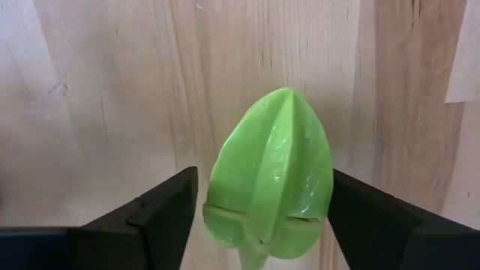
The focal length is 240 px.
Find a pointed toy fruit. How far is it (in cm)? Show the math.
Location: (270, 176)
Edges: (214, 166), (331, 194)
Size in pixels = sqrt((331 - 214)^2 + (194 - 166)^2) = 120 px
Actual size: about 4.6 cm
Distance from the camera = focal length * actual size / size in pixels = 240 * 4.6 / 120 = 9.2 cm
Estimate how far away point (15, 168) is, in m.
0.126
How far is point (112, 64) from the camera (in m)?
0.110
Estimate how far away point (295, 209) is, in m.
0.092
